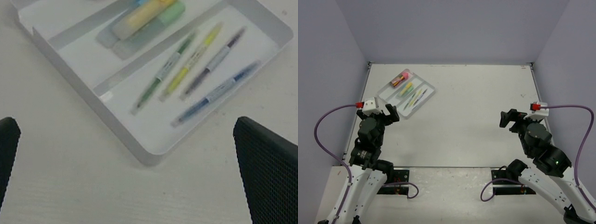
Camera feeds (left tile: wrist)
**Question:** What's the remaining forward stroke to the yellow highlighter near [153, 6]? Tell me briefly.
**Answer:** Around 29.5 centimetres forward.

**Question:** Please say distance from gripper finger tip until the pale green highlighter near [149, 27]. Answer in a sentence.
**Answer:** I estimate 32.3 centimetres.

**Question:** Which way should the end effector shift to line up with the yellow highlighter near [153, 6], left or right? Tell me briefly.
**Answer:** My answer: right.

